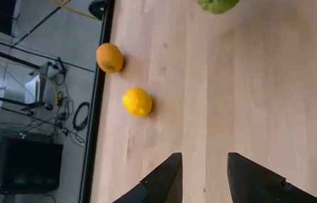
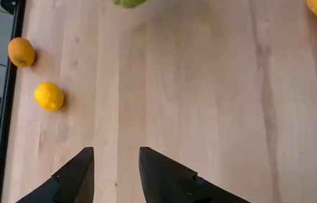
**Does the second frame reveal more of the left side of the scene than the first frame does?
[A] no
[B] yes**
A

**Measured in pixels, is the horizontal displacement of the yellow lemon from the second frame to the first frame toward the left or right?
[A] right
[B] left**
A

